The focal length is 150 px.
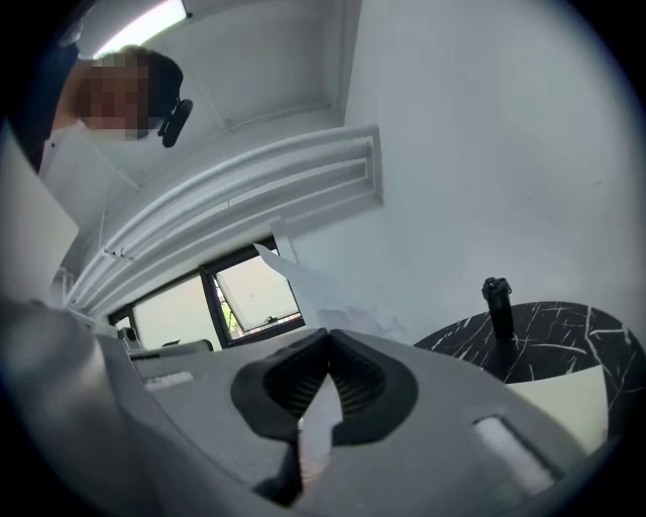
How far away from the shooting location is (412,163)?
0.86 m

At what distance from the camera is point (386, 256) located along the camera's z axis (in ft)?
4.36

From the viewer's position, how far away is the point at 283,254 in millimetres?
1273

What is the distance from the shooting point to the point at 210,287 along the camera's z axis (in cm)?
141.6

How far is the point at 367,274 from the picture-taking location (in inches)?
50.78

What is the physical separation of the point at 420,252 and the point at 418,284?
0.32 metres

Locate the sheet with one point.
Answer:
(308, 289)

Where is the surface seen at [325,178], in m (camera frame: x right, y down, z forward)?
(-0.004, -0.759, 1.422)

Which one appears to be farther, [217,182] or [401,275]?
[401,275]

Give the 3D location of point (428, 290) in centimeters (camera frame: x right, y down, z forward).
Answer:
(91.6, 32.2, 119.1)

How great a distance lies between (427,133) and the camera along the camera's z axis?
642mm

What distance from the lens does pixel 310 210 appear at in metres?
1.40

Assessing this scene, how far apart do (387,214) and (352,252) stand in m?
0.54

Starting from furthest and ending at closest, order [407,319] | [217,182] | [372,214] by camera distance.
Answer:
1. [372,214]
2. [407,319]
3. [217,182]

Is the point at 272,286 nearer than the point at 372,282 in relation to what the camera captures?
No

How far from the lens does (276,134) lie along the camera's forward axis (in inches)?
56.66

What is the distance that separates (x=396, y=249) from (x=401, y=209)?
1.233 ft

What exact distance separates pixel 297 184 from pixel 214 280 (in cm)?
138.2
